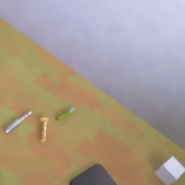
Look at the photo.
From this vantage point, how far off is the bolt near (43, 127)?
about 0.560 meters
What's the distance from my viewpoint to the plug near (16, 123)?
about 0.546 meters
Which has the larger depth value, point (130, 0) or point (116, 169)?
point (130, 0)
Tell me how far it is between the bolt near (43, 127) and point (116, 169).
about 0.144 meters
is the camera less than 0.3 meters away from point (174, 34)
no
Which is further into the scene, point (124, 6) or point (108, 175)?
point (124, 6)
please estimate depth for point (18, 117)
about 0.567 meters
